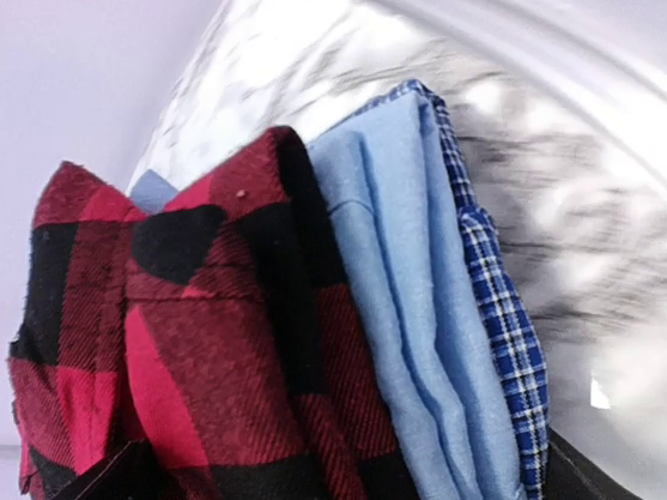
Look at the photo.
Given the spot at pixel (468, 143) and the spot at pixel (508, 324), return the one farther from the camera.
The spot at pixel (468, 143).
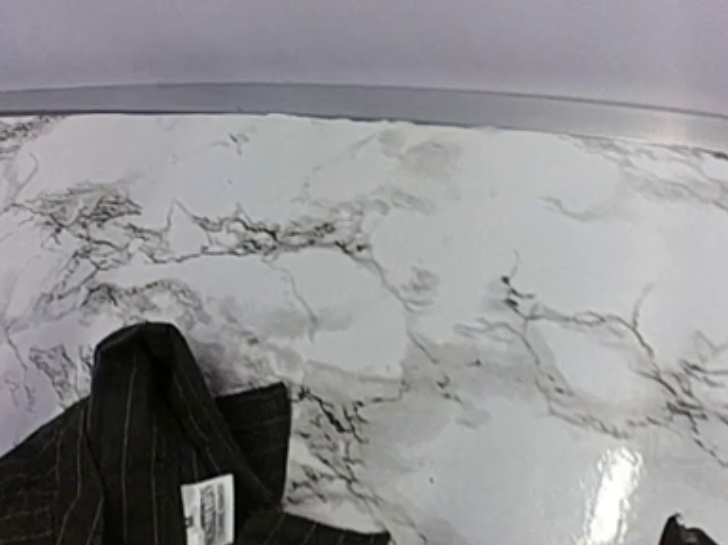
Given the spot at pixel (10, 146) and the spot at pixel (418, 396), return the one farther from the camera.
The spot at pixel (10, 146).
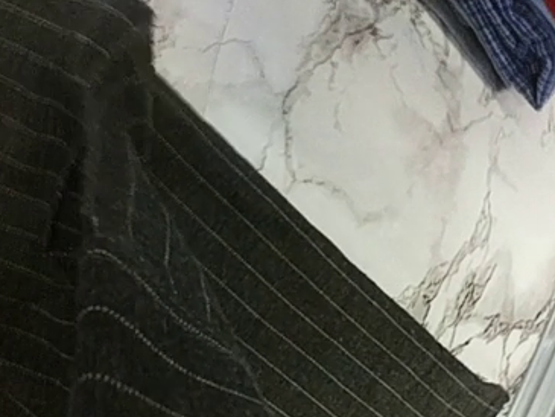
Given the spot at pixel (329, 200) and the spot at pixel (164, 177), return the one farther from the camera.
The spot at pixel (329, 200).
